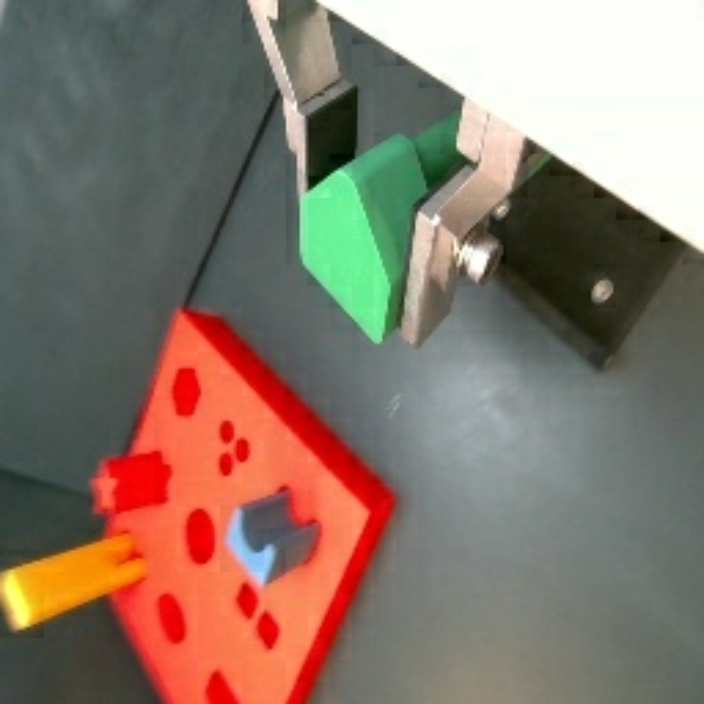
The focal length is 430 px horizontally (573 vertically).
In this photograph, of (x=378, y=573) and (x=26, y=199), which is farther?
(x=26, y=199)

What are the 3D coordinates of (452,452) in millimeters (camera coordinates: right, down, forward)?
(80, 54, 317)

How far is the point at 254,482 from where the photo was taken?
0.344 m

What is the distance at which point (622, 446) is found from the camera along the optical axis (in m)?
0.264

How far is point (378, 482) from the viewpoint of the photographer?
1.105 ft

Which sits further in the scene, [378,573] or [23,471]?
[23,471]

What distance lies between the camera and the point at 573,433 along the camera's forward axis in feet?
0.912

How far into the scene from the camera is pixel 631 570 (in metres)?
0.260

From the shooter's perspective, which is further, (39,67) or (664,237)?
(39,67)

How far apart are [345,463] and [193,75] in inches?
11.49

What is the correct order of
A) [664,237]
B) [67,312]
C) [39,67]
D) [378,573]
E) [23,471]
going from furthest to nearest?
[23,471], [67,312], [39,67], [378,573], [664,237]

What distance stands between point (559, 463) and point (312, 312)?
214 millimetres

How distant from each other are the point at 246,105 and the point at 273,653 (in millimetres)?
357

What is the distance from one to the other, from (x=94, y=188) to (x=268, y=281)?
176 millimetres

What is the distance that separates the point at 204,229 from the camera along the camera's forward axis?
43.4 cm

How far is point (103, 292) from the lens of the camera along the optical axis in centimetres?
43.6

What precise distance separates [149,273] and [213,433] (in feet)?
0.520

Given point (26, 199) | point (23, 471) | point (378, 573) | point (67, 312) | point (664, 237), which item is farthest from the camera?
point (23, 471)

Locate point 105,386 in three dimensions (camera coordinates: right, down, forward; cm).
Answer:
(-26.1, 2.6, 47.0)

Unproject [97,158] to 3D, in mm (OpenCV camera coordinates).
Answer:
(-228, -136, 395)

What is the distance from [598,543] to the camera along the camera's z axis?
269 millimetres

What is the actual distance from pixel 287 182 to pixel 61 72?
203 mm

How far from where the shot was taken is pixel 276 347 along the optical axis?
400 mm
